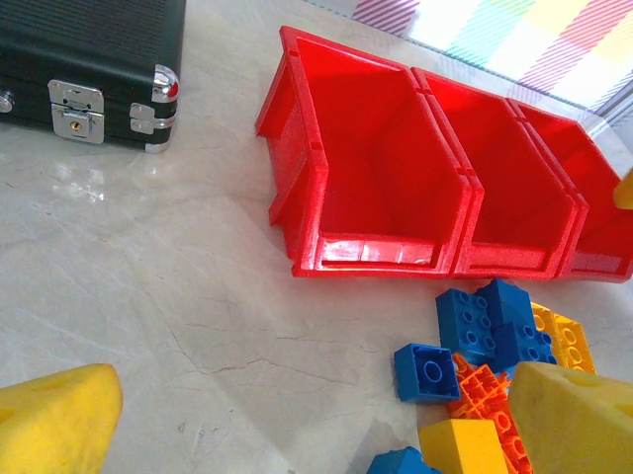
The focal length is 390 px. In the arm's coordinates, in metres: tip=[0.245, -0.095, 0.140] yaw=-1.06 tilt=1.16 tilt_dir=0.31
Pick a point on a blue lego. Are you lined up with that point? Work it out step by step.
Blue lego: at (427, 371)
Where the gripper would land if it went straight down: (203, 460)
Offset right in the picture ~ 0.129 m
Offset up in the picture ~ 0.055 m
Picture right, in the arm's axes = (cos(yaw), sin(yaw)) = (cos(-1.06), sin(-1.06)) = (0.489, -0.872)
Picture up, in the arm's axes = (-sin(yaw), cos(yaw)) = (0.872, 0.489)
Move = offset right * picture right + offset up * picture up = 0.129 * (0.489, -0.872) + 0.055 * (0.872, 0.489) = (0.111, -0.086) m
Target = tip + move = (0.245, -0.095) + (0.111, -0.086) = (0.356, -0.181) m
Length of the move = sqrt(0.111**2 + (-0.086)**2) = 0.140 m
Lined up (within 0.02 m)? 0.140 >= 0.02, so no
